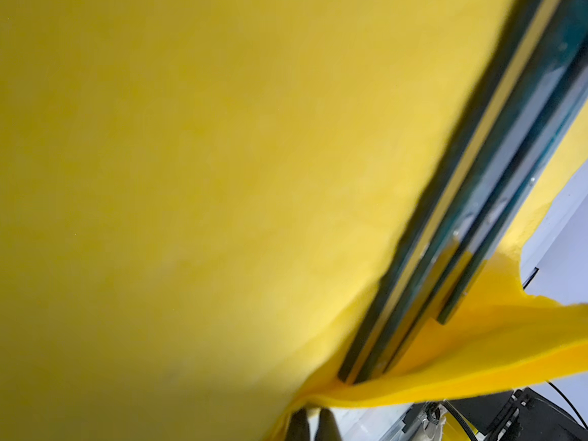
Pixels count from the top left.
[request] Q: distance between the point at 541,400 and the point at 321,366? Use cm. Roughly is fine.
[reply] Somewhere around 40 cm.
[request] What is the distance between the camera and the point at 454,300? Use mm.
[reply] 97 mm or so.
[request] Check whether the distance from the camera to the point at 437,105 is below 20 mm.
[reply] No.
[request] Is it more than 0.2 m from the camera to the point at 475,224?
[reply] No.
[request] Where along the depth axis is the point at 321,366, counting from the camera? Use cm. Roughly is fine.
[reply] Somewhere near 8 cm.
